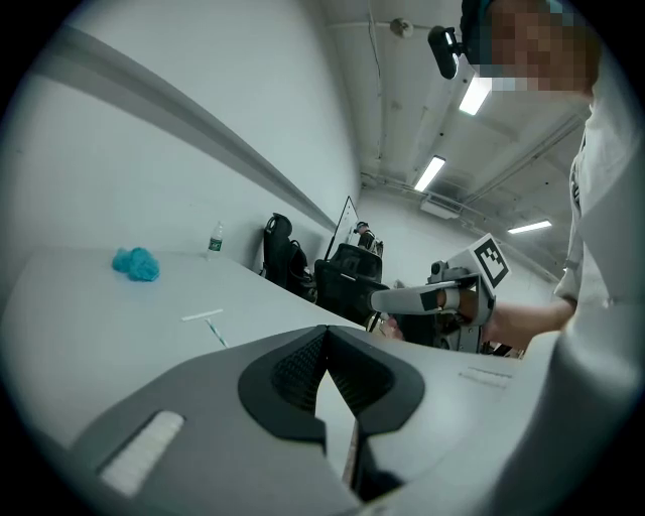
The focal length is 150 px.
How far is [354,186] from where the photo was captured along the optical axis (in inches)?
135.26

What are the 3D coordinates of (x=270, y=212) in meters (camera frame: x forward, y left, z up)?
(1.453, 0.536, 0.441)

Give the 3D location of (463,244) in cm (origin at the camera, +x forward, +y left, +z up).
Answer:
(348.7, -402.0, 33.2)

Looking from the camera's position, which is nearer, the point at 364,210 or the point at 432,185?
the point at 432,185

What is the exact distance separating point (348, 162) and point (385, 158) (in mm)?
1020

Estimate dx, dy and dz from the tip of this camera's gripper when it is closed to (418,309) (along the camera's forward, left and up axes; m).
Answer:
(0.031, -0.093, -0.004)

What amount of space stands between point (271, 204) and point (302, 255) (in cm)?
60.5

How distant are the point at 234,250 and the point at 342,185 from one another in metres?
2.218

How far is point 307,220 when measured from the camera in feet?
7.403

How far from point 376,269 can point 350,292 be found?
0.700 ft

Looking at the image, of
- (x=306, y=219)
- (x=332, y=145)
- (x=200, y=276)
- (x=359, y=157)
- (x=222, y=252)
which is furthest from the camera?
(x=359, y=157)

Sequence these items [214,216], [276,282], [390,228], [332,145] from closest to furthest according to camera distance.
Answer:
[214,216]
[276,282]
[332,145]
[390,228]

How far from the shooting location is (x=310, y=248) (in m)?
2.742

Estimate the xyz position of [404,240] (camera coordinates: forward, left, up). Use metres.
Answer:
(3.943, -2.252, 0.434)

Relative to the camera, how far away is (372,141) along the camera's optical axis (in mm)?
2362

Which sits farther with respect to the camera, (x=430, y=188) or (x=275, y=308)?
(x=430, y=188)

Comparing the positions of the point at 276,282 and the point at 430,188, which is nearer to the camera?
the point at 276,282

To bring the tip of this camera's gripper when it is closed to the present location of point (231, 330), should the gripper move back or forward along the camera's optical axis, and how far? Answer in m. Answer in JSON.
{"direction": "forward", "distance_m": 0.242}

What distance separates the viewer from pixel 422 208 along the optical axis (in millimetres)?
3595

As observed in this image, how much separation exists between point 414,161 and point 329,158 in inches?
80.74

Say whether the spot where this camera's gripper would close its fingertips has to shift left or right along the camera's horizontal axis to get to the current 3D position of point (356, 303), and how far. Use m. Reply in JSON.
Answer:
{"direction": "right", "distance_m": 0.199}

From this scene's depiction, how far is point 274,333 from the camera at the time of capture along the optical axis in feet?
1.360

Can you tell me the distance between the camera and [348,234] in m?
2.581

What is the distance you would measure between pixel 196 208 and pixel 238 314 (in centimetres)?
79.3

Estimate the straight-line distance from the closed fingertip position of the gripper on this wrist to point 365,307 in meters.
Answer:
0.886

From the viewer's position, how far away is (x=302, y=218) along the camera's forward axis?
2.098 metres

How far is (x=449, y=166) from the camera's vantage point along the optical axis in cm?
226.6
